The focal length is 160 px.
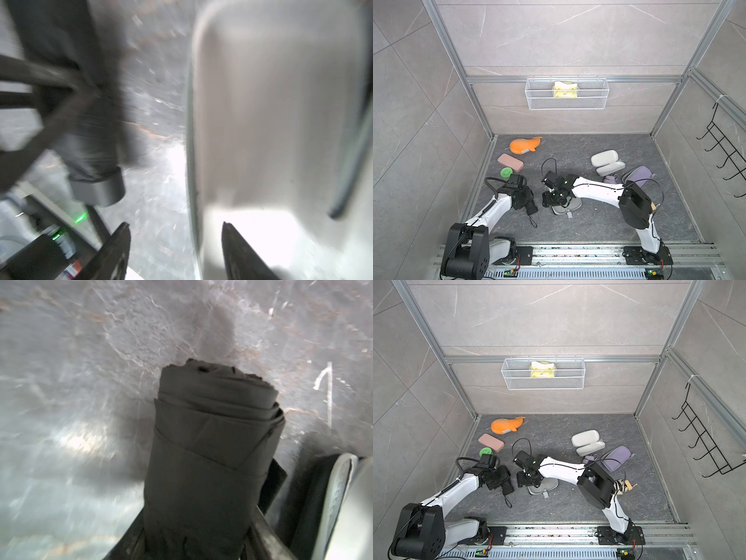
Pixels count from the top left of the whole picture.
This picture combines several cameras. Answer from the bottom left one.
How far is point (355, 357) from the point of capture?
0.439ft

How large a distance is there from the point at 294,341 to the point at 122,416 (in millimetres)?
134

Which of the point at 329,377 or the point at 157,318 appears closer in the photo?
the point at 157,318

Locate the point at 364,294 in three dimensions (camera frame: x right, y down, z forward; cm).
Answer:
(15.2, -10.0, 11.8)

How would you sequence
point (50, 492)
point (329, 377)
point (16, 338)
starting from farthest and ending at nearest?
point (329, 377), point (50, 492), point (16, 338)

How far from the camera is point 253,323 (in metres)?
0.101

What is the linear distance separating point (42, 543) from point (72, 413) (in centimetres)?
8.0

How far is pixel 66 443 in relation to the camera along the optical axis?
0.307 ft

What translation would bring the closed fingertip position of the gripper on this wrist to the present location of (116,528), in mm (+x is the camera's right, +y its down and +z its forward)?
(-56, 24, 19)

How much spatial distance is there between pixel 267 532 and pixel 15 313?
142mm

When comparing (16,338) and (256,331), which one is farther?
(256,331)

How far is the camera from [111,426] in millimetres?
97

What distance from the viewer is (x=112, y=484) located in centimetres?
10.7

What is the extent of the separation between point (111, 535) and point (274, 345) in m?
0.173

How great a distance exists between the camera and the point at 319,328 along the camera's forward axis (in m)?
0.116

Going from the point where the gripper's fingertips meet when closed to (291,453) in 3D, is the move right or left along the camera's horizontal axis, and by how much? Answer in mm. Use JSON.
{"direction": "right", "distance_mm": 93}

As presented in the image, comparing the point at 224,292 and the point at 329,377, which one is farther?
the point at 329,377

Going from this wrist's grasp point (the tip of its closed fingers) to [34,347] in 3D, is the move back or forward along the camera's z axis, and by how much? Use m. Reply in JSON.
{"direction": "back", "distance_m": 0.018}

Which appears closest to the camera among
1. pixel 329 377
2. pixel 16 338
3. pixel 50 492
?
pixel 16 338

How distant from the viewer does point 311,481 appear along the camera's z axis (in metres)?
0.162

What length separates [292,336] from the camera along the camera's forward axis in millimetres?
111

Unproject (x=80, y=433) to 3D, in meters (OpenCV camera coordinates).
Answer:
(-0.059, 0.007, 0.094)

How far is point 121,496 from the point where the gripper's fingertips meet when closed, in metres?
0.053

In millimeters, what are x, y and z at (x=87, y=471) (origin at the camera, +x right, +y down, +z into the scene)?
(-59, 29, 101)

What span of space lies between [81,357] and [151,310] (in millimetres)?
43

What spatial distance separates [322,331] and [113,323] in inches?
6.08

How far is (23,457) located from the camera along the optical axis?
0.090 metres
